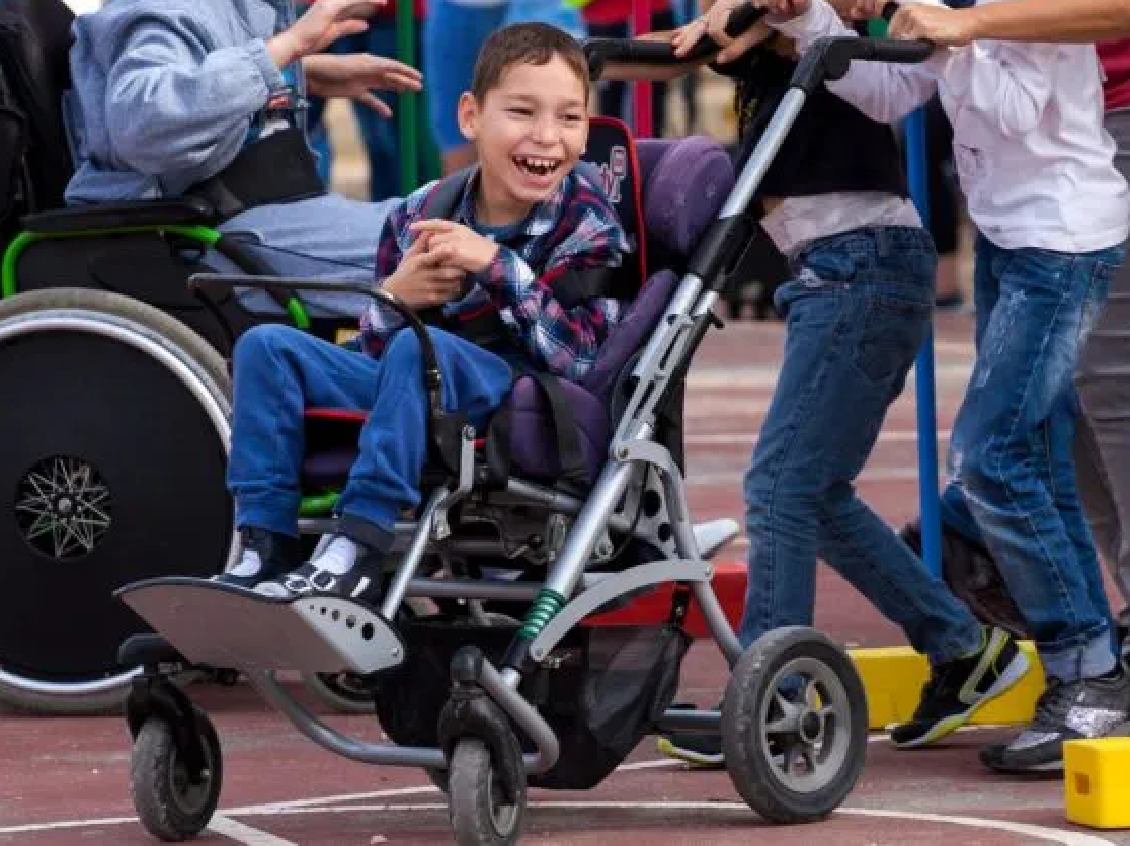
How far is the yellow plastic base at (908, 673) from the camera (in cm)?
1013.8
